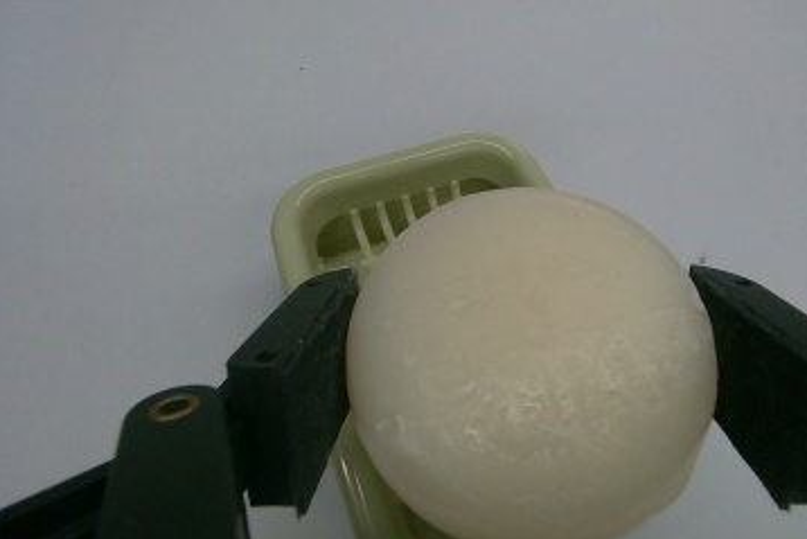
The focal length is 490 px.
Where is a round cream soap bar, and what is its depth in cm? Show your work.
Position in the image: (533, 364)
Edges: (348, 364), (715, 364)
Span in the image = 715 − 348 = 367 px
Physical span ≈ 6.0 cm
Distance = focal length × physical span / span in the image = 490 × 6.0 / 367 = 8.0 cm
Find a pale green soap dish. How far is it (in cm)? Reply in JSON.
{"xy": [352, 206], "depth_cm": 15.6}
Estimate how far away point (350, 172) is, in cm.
15.1
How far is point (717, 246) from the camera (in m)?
0.185
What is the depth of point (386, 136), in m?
0.201
